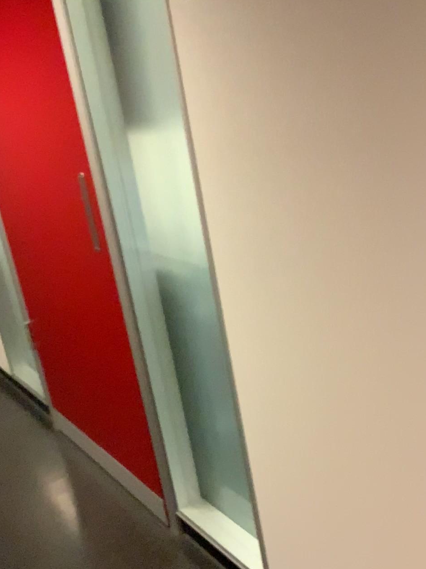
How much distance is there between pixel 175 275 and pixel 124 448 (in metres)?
0.77

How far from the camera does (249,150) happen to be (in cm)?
131

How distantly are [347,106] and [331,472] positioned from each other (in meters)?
0.71

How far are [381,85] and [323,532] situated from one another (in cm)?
93

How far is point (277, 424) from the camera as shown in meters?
1.53

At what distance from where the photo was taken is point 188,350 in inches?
78.3

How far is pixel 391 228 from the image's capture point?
1088 millimetres

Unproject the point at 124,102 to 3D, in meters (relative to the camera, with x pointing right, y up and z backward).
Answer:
(-0.23, 0.46, -1.86)

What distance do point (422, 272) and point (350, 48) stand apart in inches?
13.2

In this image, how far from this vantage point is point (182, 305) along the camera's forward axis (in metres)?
1.93

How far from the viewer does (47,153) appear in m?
2.12

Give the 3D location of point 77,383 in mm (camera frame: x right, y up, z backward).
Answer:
(-485, -355, -2566)

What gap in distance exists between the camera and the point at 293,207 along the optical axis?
126 cm

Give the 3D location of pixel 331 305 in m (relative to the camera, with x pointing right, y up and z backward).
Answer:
(0.20, -0.04, -1.26)

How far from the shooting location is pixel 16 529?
2389 millimetres

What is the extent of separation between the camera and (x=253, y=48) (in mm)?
1213

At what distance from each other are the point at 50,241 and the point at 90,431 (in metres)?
0.74

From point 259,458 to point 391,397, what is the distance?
1.67ft

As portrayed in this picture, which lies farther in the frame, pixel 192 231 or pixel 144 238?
pixel 144 238
